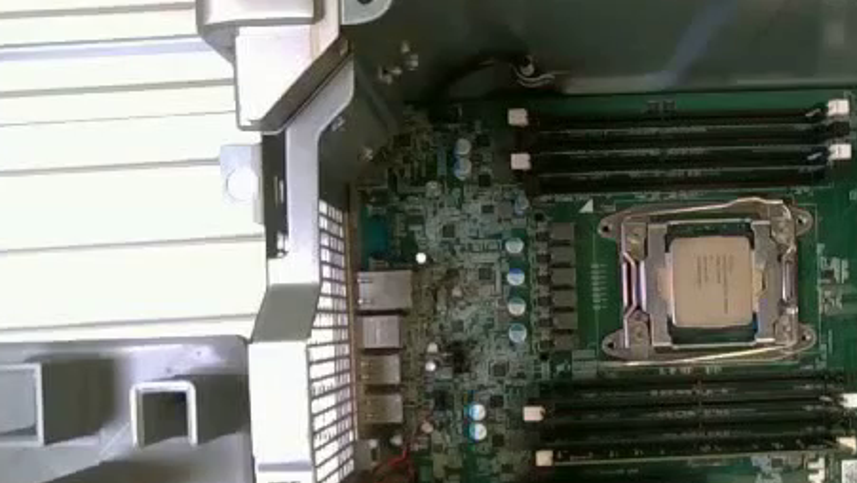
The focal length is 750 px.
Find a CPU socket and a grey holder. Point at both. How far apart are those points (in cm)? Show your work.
CPU socket: at (711, 278), depth ≈ 35.1 cm
Grey holder: at (38, 407), depth ≈ 33.3 cm
Gap across the image ≈ 31.2 cm
Depth gap = 35.1 - 33.3 = 1.8 cm
Straight-line distance = √(gap across the image² + depth gap²) = √(31.2² + 1.8²) = 31.3 cm
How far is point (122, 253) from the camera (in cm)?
37.9
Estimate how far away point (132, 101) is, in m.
0.38
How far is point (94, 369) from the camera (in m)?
0.37
